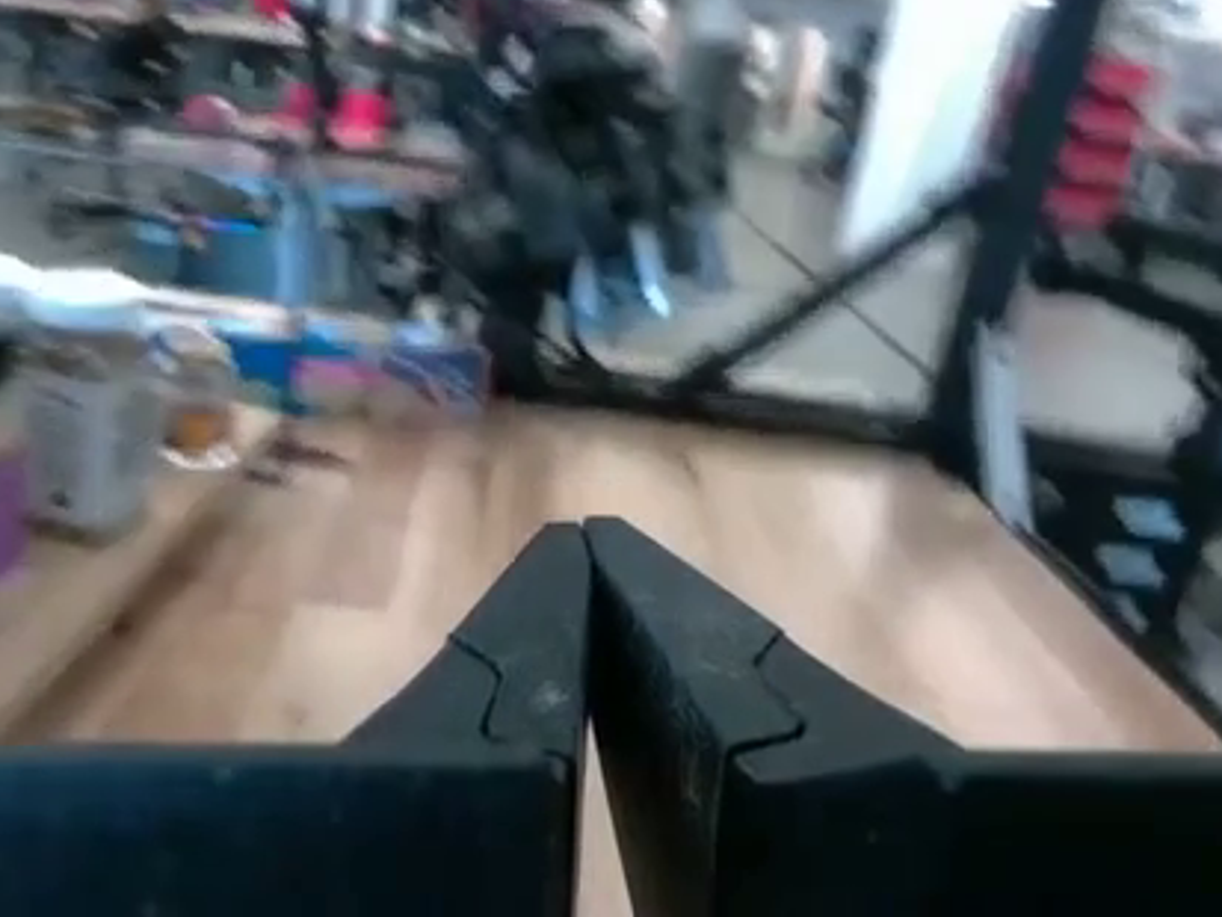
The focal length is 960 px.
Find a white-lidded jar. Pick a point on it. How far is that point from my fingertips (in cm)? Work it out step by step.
Where the fingertips would meet: pixel (586, 559), depth: about 11.0 cm
White-lidded jar: pixel (93, 403), depth: about 38.5 cm
Forward = object depth - fingertip depth = 38.5 - 11.0 = 27.5 cm
Right of the fingertips: about -17.3 cm
Down from the fingertips: about -1.4 cm
Distance = sqrt(forward^2 + right^2 + down^2) = sqrt(27.5^2 + (-17.3)^2 + (-1.4)^2) = 32.5 cm
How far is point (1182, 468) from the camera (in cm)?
77.7
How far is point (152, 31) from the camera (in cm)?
318.3
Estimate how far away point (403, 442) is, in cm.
62.2
